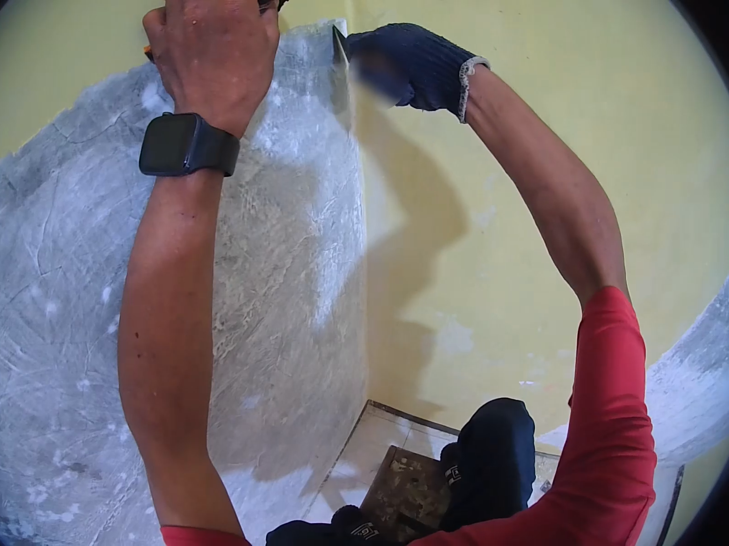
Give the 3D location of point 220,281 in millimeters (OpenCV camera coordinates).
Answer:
(-143, 8, 253)

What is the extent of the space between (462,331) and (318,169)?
22.21 inches

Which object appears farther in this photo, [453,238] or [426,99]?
[453,238]

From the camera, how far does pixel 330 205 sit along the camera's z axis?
0.433 metres

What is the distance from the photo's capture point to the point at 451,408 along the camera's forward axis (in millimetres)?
1035

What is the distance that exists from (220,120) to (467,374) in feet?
3.033

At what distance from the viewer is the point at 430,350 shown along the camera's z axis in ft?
2.747

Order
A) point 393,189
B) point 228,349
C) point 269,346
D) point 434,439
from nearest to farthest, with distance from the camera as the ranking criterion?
point 228,349 < point 269,346 < point 393,189 < point 434,439

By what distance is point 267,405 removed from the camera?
0.409m

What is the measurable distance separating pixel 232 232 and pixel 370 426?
150.5cm

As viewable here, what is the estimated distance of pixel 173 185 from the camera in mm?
126

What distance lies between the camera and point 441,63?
173 mm

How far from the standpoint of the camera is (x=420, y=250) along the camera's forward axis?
598mm

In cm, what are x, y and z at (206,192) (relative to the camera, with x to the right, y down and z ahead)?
(-9.1, -4.7, 13.8)

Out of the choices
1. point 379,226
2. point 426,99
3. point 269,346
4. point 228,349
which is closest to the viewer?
point 426,99

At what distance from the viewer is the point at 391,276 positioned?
0.694 meters

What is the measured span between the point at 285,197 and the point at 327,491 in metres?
1.480

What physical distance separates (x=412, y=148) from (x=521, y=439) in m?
0.497

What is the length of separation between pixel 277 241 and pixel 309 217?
0.075m

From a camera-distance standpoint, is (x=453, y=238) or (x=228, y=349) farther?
(x=453, y=238)

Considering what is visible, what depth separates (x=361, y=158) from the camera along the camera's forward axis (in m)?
0.488

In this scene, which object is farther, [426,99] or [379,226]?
[379,226]

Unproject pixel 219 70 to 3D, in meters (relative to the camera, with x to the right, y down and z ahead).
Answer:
(-0.080, -0.117, 0.112)
